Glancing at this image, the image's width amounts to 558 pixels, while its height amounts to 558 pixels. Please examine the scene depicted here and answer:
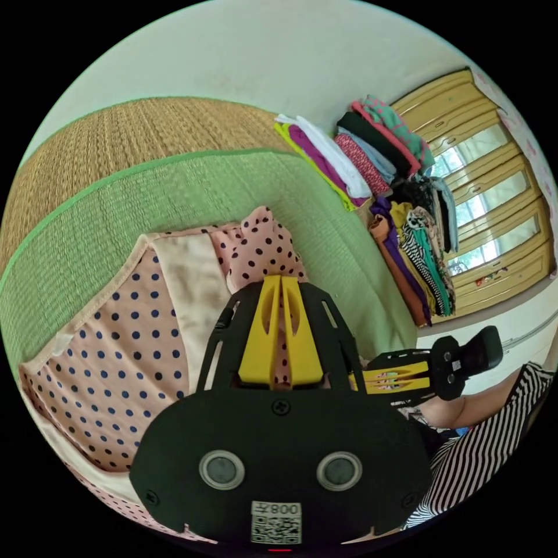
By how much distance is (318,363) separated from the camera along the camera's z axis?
0.218 feet

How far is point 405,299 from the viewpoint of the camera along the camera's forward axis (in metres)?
0.445

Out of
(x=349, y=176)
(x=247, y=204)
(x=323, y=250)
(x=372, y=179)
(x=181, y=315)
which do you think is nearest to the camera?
(x=181, y=315)

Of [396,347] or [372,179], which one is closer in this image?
[396,347]

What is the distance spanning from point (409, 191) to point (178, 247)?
93.5 cm

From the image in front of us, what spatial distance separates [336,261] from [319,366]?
22.8 centimetres

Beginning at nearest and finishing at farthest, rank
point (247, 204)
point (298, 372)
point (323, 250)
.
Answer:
point (298, 372) → point (247, 204) → point (323, 250)

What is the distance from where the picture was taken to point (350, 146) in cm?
53.1

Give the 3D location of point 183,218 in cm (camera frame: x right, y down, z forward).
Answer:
(-10.3, -6.9, 14.8)

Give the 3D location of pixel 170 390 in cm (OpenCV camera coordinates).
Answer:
(-9.6, 9.2, 10.5)

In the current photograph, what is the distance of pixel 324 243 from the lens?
26.0 centimetres

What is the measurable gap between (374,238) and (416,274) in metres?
0.182

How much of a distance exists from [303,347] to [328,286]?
0.182 m

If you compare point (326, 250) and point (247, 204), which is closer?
point (247, 204)

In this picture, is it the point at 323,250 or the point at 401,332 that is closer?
the point at 323,250

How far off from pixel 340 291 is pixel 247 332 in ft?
0.692

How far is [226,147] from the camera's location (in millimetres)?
185

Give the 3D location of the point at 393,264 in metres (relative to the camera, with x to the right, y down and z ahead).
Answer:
(0.326, -0.056, 0.410)

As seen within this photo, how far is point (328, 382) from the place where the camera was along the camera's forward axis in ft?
0.201

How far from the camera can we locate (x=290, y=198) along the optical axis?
24.0 cm

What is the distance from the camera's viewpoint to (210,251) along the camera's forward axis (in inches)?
5.89

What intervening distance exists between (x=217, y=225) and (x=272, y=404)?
173mm

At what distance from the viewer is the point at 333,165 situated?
1.092 feet
